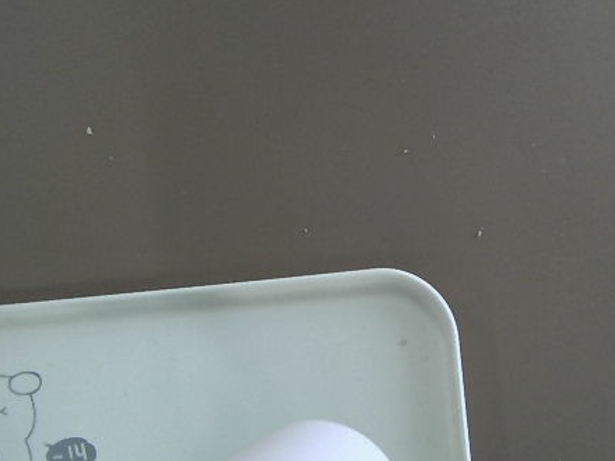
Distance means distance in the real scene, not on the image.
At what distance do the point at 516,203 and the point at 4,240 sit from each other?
268mm

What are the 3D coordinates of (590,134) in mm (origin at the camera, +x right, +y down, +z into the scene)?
(130, -44, 290)

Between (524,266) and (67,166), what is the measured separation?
241mm

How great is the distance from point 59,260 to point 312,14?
0.183 m

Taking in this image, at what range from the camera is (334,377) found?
1.015 ft

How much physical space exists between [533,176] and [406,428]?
0.132 metres

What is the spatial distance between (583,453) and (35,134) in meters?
0.320

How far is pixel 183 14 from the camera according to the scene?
13.62 inches

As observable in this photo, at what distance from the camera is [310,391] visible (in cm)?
31.2

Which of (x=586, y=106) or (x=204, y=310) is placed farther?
(x=204, y=310)

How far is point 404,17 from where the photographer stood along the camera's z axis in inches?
12.45

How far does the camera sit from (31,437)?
0.347 m

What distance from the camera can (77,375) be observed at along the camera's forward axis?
0.344 metres

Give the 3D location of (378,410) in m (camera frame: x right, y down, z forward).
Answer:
(0.034, 0.086, 0.303)

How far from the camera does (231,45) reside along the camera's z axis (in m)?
0.338

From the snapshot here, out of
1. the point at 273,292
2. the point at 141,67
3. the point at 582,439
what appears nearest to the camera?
the point at 582,439

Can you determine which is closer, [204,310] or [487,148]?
[487,148]

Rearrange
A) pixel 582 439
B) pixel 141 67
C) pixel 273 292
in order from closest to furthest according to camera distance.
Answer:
pixel 582 439 → pixel 273 292 → pixel 141 67

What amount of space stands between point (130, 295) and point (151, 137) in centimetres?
8.2

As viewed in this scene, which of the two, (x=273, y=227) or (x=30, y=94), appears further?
(x=30, y=94)

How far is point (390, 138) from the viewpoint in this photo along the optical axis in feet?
1.028

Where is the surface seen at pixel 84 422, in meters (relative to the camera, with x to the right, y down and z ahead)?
(-0.114, 0.099, 0.340)

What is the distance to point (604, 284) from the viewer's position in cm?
28.3
